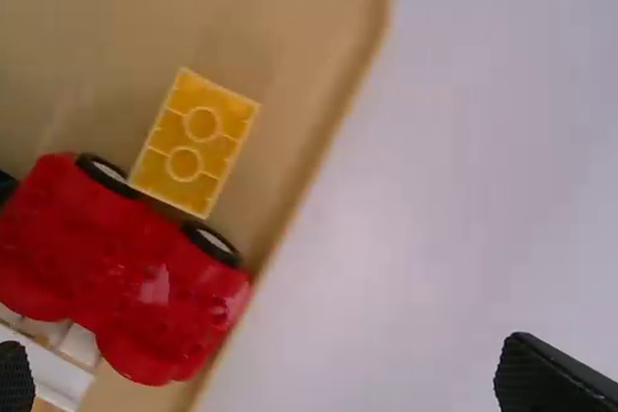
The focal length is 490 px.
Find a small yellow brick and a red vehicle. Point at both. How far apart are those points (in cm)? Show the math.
Small yellow brick: at (193, 144), depth ≈ 18.1 cm
Red vehicle: at (110, 271), depth ≈ 17.8 cm
Gap in the image plane ≈ 5.6 cm
Depth gap = 18.1 - 17.8 = 0.3 cm
Straight-line distance = √(gap in the image plane² + depth gap²) = √(5.6² + 0.3²) = 5.6 cm
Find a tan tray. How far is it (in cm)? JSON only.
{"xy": [304, 10], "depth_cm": 19.9}
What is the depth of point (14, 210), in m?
0.177
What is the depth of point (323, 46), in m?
0.202
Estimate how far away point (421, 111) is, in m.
0.213
